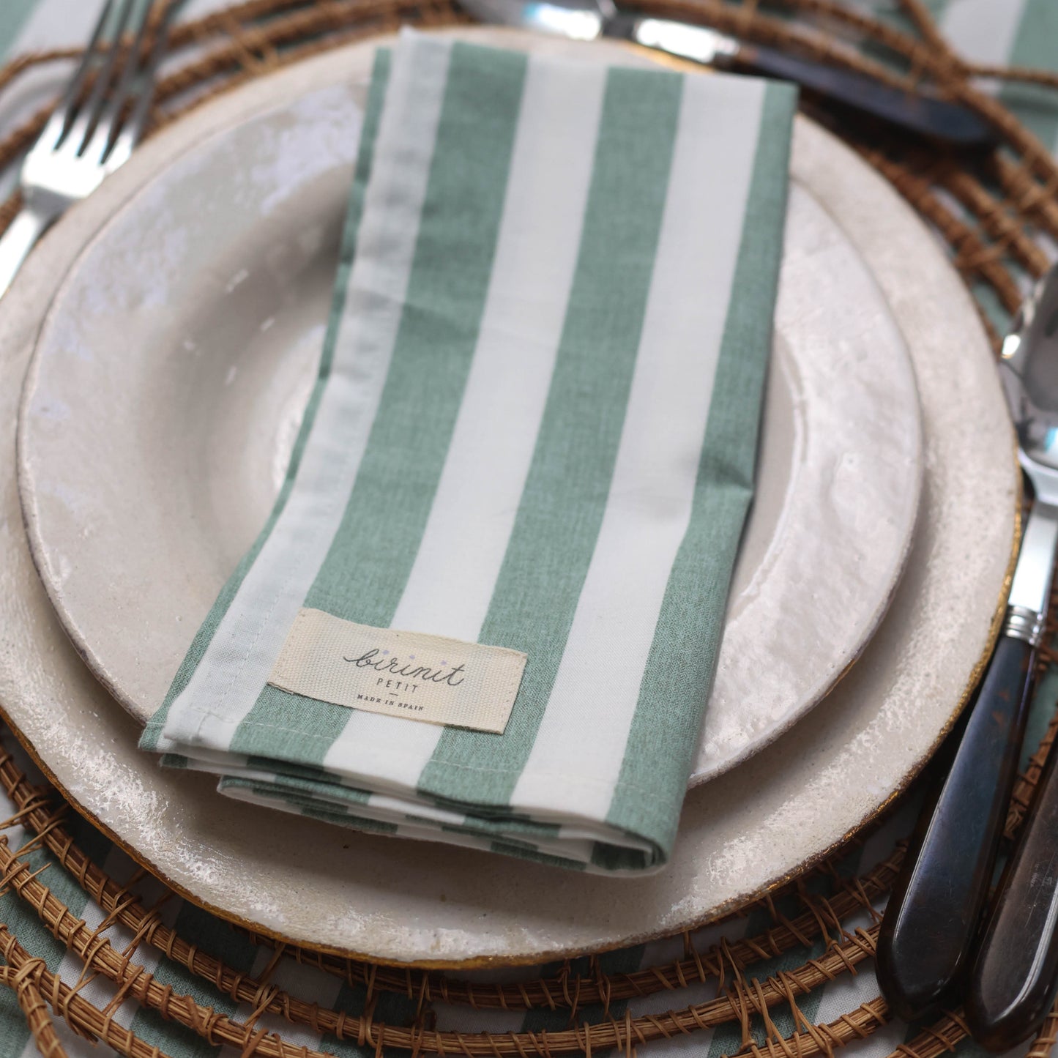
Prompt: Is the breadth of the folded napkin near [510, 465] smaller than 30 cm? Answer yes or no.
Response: yes

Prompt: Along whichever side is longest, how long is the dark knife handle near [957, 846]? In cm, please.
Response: 9.3 cm

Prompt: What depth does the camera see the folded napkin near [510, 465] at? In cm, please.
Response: 40.1 cm

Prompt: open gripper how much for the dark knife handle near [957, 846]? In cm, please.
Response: 1.9 cm

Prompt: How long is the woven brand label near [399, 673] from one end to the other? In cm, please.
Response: 5.6 cm

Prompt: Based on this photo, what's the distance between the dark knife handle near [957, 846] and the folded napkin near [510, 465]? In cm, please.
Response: 14.2 cm

